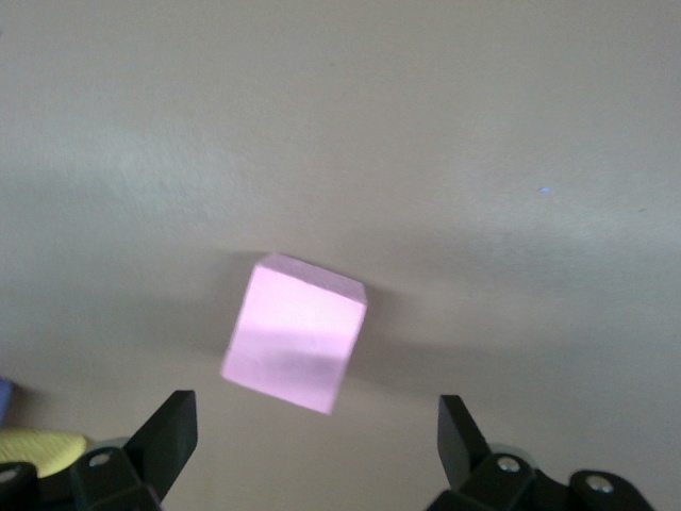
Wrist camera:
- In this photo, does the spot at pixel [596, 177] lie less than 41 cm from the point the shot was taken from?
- Yes.
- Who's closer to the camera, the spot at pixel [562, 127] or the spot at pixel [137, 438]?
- It looks like the spot at pixel [137, 438] is nearer.
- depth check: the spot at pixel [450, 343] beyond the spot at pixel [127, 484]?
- Yes.
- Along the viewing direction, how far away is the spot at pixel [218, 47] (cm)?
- Maybe 25.4 cm.
